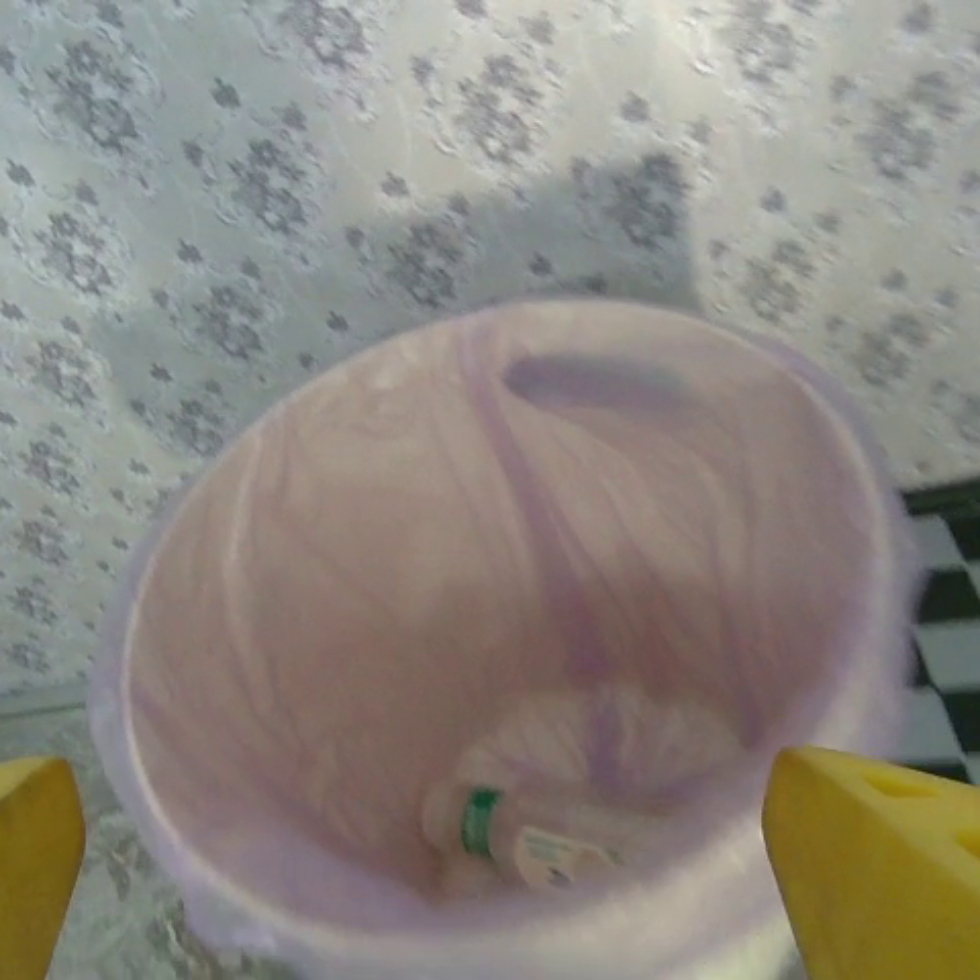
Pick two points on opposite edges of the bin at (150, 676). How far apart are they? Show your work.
Physical size ~ 25.5 cm
Edge pixels: (117, 640), (909, 640)
Size in the image = 909 - 117 = 792 px
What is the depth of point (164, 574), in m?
0.320
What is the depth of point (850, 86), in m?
0.347
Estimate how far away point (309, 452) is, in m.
0.378
